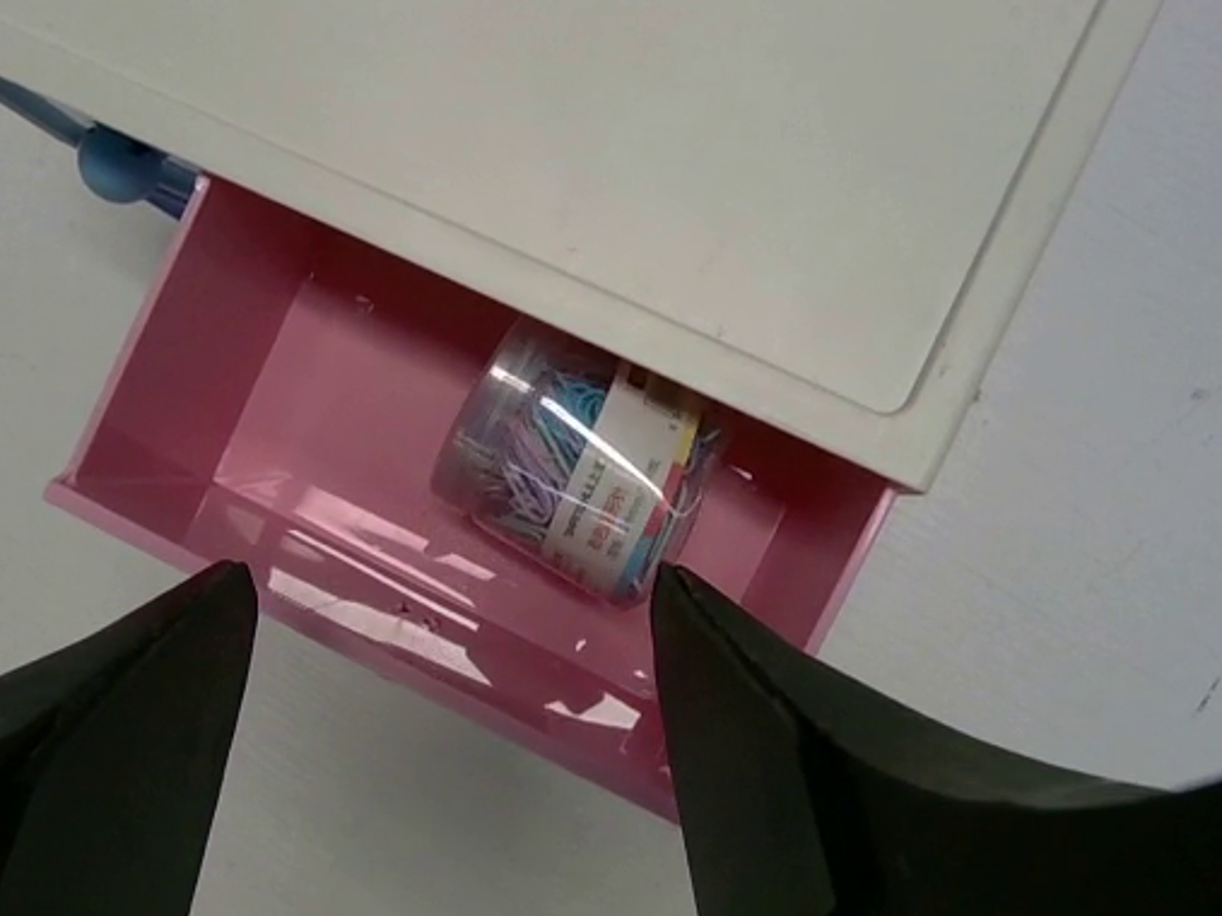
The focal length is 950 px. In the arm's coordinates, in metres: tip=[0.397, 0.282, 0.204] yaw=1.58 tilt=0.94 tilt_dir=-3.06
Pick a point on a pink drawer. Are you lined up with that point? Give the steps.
Pink drawer: pixel (300, 370)
Going straight down, the gripper lands at: (507, 562)
Error right in the picture ≈ -0.058 m
Error up in the picture ≈ 0.052 m
Picture right, in the arm's axes = (cos(yaw), sin(yaw)) = (cos(1.58), sin(1.58)) = (-0.009, 1.000)
Picture up, in the arm's axes = (-sin(yaw), cos(yaw)) = (-1.000, -0.009)
Move = error right · picture right + error up · picture up = -0.058 · (-0.009, 1.000) + 0.052 · (-1.000, -0.009) = (-0.051, -0.058) m
Goal = tip + move = (0.397, 0.282) + (-0.051, -0.058) = (0.346, 0.224) m
Distance to move = √((-0.051)² + (-0.058)²) = 0.077 m
Lined up (within 0.02 m)? 0.077 ≥ 0.02, so no
